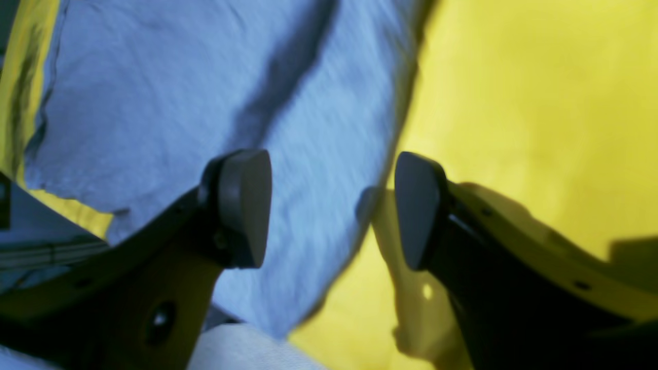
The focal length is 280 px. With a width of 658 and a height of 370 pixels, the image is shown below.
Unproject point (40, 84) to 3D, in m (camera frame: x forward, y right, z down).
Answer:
(0.427, -0.449, -0.156)

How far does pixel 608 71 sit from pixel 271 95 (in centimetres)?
20.0

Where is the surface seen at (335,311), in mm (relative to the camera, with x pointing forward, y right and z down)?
(191, 2, 86)

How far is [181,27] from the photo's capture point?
27.3 cm

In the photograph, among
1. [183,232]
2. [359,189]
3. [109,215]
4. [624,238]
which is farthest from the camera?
[109,215]

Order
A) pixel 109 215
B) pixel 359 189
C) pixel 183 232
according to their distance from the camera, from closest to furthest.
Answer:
pixel 183 232 < pixel 359 189 < pixel 109 215

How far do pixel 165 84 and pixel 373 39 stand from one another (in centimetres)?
21.9

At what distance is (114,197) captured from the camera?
0.322 meters

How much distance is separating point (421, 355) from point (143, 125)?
1.080 feet

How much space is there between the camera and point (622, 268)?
12.5 cm

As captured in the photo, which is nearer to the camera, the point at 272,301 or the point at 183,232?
the point at 183,232

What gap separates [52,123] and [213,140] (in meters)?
0.339

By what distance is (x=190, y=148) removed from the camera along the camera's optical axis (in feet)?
0.861

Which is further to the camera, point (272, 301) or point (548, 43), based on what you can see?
point (272, 301)

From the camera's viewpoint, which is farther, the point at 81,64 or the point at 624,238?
the point at 81,64

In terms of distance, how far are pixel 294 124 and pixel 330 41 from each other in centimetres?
6.3

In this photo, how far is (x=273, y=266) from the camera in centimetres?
21.6

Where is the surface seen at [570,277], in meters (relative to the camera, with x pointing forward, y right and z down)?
(0.055, 0.047, 0.018)

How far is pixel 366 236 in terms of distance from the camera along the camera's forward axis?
7.19 inches

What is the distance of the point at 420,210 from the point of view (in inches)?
3.64

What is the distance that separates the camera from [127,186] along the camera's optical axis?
310mm

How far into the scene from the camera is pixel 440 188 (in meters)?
0.083

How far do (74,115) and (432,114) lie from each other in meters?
0.451
